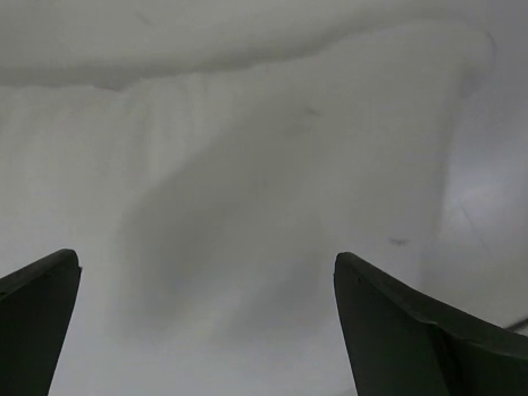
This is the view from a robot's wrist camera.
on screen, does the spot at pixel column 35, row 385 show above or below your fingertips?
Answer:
Below.
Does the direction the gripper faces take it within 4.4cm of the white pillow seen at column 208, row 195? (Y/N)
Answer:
Y.
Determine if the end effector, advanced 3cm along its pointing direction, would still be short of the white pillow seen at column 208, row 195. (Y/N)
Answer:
Y.
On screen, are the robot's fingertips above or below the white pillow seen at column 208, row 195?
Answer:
Below.
